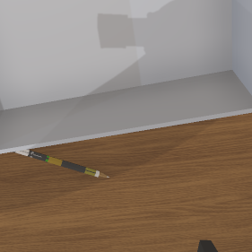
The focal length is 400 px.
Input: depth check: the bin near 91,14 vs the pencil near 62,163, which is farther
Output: pencil
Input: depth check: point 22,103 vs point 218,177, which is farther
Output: point 218,177
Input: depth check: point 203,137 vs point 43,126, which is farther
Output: point 203,137
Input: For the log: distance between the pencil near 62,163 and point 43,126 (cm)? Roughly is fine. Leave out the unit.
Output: 9
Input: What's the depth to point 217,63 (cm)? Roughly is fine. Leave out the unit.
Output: 43
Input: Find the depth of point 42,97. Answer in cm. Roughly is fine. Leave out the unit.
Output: 43
